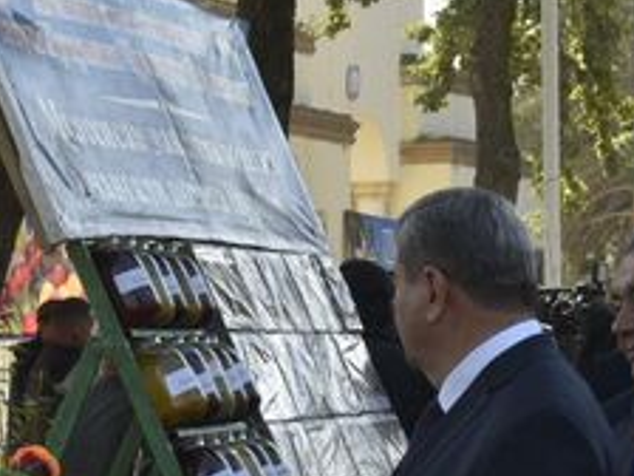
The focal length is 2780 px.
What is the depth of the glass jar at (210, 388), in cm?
757.8
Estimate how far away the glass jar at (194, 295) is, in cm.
787.1
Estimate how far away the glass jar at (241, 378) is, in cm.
787.7
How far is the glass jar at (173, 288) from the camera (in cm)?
763.7
